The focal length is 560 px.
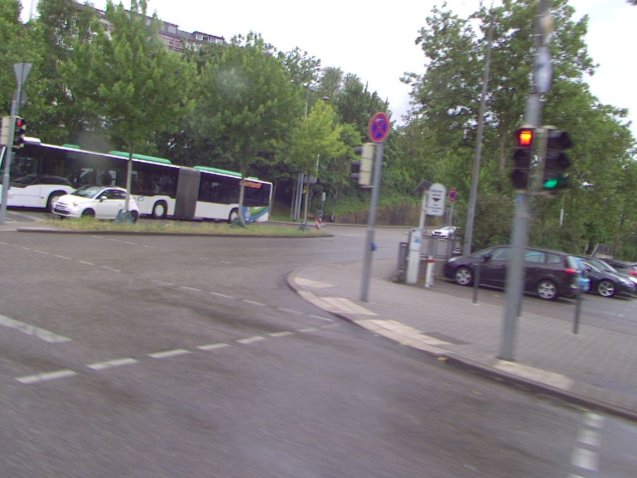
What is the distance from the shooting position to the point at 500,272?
62.1ft

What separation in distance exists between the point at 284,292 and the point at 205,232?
39.9 ft

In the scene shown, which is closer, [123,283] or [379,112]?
[123,283]

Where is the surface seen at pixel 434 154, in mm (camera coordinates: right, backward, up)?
(4950, -23796, 3482)

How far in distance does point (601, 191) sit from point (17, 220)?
30062 mm

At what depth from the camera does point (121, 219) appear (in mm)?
20332

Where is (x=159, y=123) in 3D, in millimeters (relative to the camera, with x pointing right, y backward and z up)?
(-5936, -20669, 4145)

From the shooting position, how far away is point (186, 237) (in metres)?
21.3

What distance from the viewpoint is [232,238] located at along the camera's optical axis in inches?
931

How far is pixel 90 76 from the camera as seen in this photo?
63.0ft

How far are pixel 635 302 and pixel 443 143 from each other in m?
10.2

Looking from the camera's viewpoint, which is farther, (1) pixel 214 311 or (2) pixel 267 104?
(2) pixel 267 104

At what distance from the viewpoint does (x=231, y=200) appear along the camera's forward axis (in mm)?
34032

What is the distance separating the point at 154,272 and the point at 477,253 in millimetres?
15111

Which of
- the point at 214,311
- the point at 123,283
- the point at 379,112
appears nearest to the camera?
the point at 214,311

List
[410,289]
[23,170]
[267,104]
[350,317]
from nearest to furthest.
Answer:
[350,317]
[410,289]
[23,170]
[267,104]

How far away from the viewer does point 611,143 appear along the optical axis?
2874 cm

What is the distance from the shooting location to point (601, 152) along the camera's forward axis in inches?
1189

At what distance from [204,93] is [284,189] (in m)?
43.4

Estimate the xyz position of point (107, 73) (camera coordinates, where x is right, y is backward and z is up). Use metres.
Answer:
(-7.47, -19.57, 5.65)

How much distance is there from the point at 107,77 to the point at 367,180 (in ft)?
44.1

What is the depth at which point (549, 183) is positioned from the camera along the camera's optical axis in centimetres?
732

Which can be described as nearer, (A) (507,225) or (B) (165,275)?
(B) (165,275)
